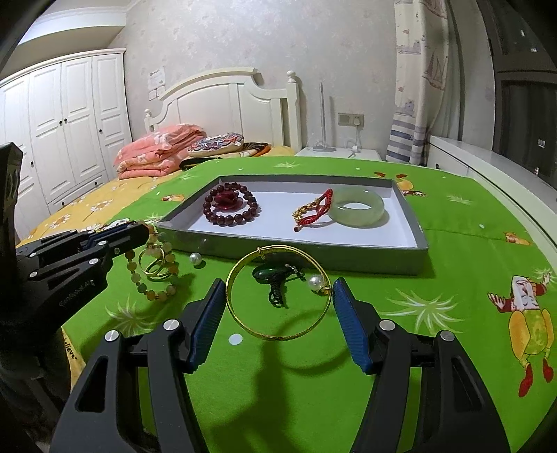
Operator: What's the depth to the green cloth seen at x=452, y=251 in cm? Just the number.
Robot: 18.4
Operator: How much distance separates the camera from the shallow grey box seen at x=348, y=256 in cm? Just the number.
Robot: 17.2
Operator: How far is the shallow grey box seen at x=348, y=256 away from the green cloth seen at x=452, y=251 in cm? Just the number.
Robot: 13.8
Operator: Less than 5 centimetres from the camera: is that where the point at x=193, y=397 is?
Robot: no
